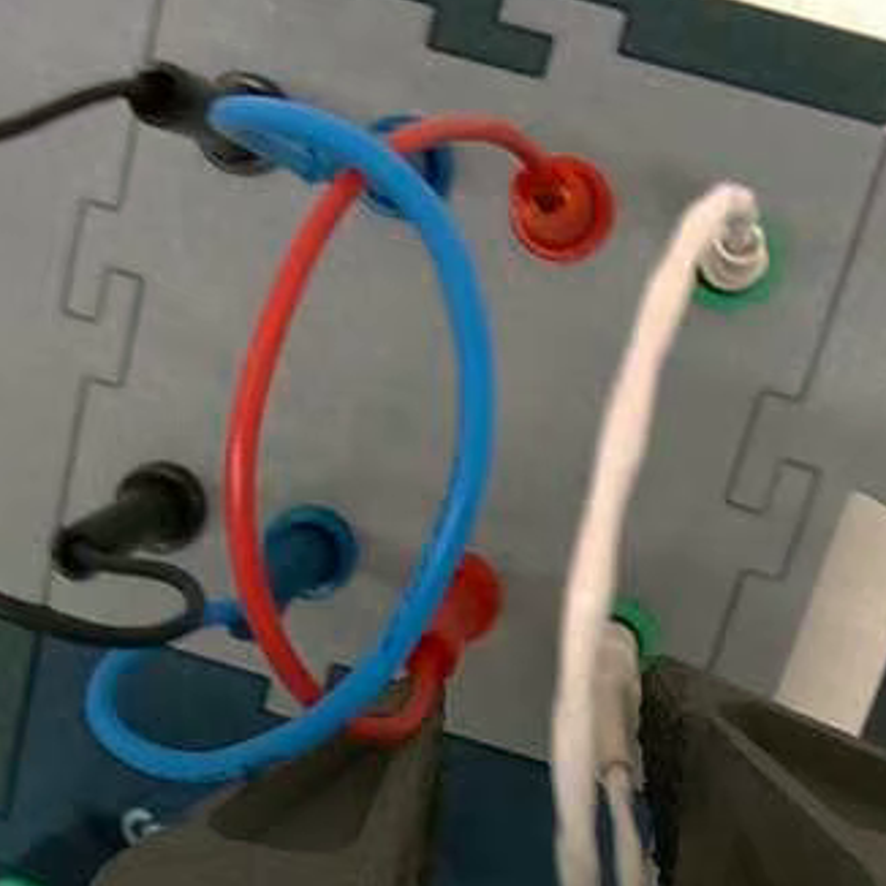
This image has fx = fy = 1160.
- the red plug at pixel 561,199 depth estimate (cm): 15
